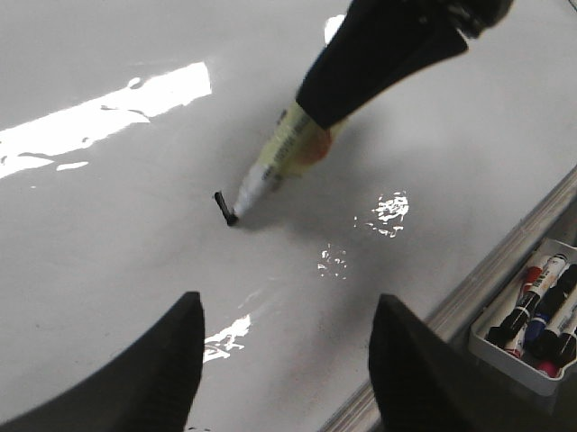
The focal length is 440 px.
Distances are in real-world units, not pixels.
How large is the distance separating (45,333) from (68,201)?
0.198 ft

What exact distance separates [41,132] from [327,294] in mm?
170

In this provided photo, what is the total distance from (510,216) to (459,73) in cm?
12.6

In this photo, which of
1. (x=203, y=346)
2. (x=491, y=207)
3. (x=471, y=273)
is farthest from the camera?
(x=491, y=207)

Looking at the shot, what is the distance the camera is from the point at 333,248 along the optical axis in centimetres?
26.6

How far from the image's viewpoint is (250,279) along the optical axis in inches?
9.31

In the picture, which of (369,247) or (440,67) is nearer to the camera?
(369,247)

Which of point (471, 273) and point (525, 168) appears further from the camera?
point (525, 168)

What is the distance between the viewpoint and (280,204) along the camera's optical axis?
261 mm

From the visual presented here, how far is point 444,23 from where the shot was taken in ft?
0.622

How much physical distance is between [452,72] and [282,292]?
0.245 m

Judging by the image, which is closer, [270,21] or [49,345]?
[49,345]

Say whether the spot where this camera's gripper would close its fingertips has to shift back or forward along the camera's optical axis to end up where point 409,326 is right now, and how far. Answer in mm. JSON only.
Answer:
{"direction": "back", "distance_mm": 22}

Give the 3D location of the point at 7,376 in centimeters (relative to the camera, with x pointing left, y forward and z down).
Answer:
(11.1, 17.7, 7.1)

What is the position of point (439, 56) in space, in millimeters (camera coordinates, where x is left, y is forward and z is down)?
(-66, 198, -63)

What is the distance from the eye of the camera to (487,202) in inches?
13.23

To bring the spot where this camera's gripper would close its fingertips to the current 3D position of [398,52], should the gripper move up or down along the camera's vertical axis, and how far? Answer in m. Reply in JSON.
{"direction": "up", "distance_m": 0.097}

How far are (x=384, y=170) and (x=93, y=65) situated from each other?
0.190 m

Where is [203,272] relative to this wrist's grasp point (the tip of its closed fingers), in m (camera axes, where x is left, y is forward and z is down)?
(0.043, 0.111, 0.005)

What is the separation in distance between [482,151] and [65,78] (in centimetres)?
29.7

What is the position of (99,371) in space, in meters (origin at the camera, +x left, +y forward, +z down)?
(0.032, 0.075, 0.029)

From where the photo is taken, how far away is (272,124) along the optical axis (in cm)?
27.8

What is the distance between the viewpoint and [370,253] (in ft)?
0.906

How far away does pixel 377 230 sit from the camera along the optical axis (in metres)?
0.284

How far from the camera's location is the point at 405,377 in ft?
0.290

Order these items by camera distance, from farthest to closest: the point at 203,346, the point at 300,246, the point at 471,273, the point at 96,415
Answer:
the point at 471,273, the point at 300,246, the point at 203,346, the point at 96,415

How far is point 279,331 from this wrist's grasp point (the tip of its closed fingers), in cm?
12.3
